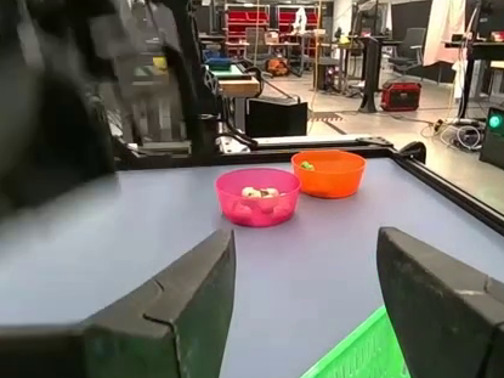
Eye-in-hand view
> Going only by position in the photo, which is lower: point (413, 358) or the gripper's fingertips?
point (413, 358)
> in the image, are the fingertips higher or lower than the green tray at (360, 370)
higher
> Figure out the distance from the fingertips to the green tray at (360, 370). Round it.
0.19 m
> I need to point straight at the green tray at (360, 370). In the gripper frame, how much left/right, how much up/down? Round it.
right 0.05 m / down 0.15 m
